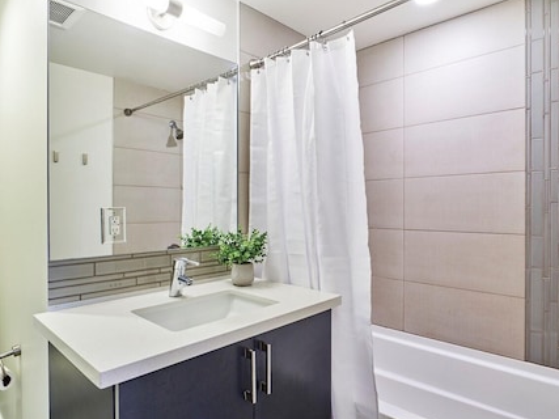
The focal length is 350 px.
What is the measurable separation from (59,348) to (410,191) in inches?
77.1

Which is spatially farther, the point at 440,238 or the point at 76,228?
the point at 440,238

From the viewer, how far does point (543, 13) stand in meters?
1.74

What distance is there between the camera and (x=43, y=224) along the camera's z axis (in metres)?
1.21

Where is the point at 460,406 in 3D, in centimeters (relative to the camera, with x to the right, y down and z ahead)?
(95, 103, 186)

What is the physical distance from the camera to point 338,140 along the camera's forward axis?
157 centimetres

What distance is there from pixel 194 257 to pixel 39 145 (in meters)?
0.77

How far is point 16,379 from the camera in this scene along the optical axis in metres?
1.53

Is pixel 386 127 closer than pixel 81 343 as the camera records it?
No

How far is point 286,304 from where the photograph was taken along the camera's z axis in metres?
1.35

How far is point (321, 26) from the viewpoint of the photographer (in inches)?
84.9

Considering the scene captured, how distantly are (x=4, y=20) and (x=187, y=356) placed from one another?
6.02 ft

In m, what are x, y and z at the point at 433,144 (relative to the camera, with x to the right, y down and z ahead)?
(0.92, -0.38, 2.11)

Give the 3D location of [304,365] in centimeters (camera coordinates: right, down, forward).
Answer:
(9, 59, 134)

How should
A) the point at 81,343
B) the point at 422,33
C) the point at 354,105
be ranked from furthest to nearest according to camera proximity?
the point at 422,33, the point at 354,105, the point at 81,343

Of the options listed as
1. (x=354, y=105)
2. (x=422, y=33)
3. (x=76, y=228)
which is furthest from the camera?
(x=422, y=33)

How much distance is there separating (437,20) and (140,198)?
1.92m

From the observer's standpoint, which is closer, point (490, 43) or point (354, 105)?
point (354, 105)

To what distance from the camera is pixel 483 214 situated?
193 centimetres

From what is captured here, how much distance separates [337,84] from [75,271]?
1315 mm

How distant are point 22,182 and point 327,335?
4.58ft

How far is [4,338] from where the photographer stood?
1.71m

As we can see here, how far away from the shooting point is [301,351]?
1325 mm
